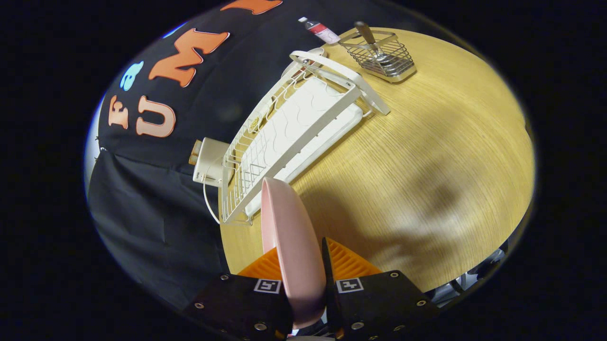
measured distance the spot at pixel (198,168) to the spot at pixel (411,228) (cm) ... 57.9
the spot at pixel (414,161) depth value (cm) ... 14.6
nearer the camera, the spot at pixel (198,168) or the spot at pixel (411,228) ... spot at pixel (411,228)
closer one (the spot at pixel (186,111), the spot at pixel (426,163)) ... spot at pixel (426,163)
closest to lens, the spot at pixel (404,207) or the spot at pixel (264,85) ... spot at pixel (404,207)
